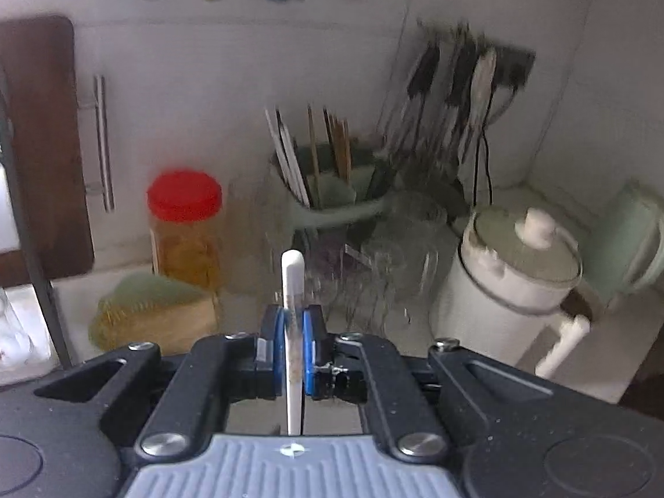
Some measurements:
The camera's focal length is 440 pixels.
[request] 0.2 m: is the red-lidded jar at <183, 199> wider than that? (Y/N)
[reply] N
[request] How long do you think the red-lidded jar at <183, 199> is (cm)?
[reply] approx. 14.2 cm
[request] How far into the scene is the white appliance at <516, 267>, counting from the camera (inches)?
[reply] approx. 18.2 in
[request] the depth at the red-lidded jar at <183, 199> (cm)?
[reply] approx. 49.9 cm
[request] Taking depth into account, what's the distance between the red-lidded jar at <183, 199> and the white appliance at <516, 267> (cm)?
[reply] approx. 39.8 cm
